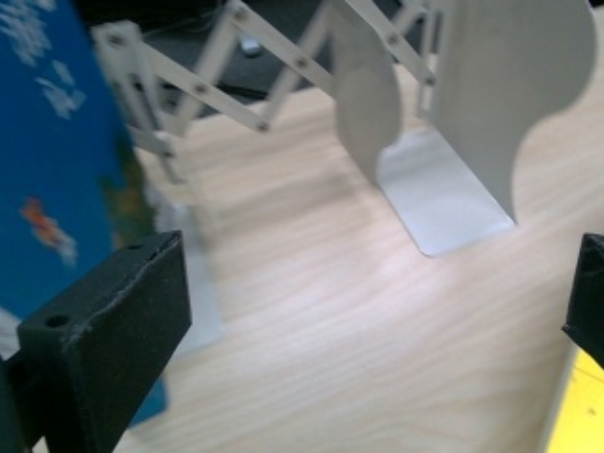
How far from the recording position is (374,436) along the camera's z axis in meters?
0.243

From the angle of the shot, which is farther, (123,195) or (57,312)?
(123,195)

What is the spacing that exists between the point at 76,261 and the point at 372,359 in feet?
0.600

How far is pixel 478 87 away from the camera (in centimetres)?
31.0

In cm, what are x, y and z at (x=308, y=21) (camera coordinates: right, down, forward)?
(3.1, -88.9, 177.8)

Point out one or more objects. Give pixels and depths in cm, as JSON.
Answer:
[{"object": "rack", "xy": [469, 85], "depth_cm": 32.2}, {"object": "blue book", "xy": [21, 142], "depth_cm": 18.1}]

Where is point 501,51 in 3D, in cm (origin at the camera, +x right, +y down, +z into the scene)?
(13.9, -12.2, 27.3)

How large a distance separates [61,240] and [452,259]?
0.829 ft

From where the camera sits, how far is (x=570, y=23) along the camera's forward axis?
0.213 m

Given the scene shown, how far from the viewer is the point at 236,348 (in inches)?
11.30

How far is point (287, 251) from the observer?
330 millimetres

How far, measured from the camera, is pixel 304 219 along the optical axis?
34.7 centimetres

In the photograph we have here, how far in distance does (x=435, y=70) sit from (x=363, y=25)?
0.440 ft

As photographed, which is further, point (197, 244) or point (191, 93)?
point (197, 244)

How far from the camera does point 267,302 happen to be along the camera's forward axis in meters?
0.305

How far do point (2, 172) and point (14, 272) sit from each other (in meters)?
0.038

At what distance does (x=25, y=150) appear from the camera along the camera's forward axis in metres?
0.182

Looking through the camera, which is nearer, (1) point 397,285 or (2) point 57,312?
(2) point 57,312
